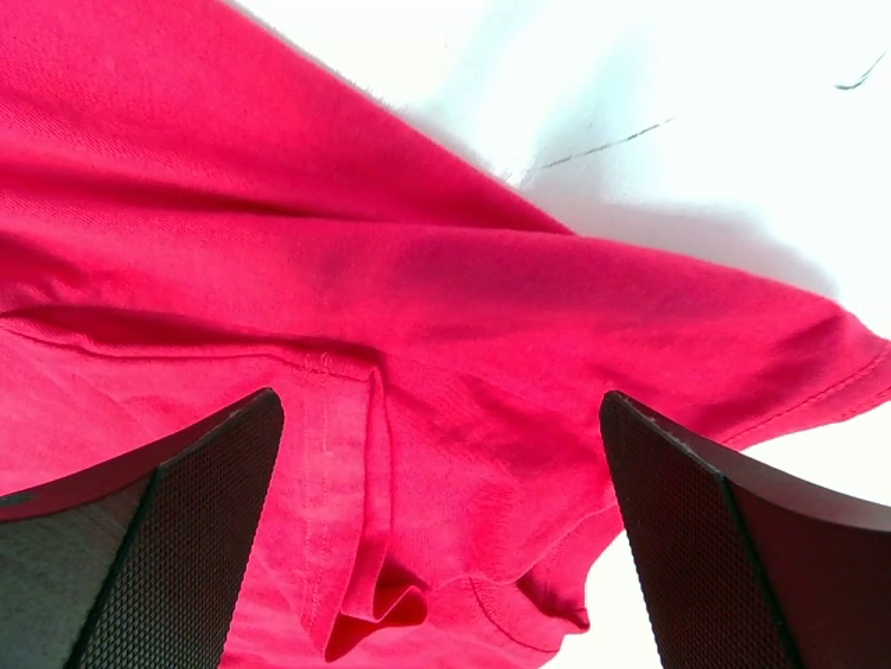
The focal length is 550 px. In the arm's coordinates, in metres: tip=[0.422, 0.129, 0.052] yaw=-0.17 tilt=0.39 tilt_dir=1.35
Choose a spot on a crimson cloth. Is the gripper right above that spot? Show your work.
Crimson cloth: pixel (224, 229)
Where the gripper would land: (437, 351)
Error right in the picture ≈ -0.058 m
Error up in the picture ≈ 0.042 m
Picture right, in the arm's axes = (cos(yaw), sin(yaw)) = (cos(-0.17), sin(-0.17)) = (0.986, -0.169)
Picture up, in the arm's axes = (-sin(yaw), cos(yaw)) = (0.169, 0.986)
Move = error right × picture right + error up × picture up = -0.058 × (0.986, -0.169) + 0.042 × (0.169, 0.986) = (-0.050, 0.051) m
Goal = tip + move = (0.422, 0.129) + (-0.050, 0.051) = (0.372, 0.180) m
Distance to move = √((-0.050)² + 0.051²) = 0.071 m
Lined up (within 0.02 m)? 0.071 ≥ 0.02, so no
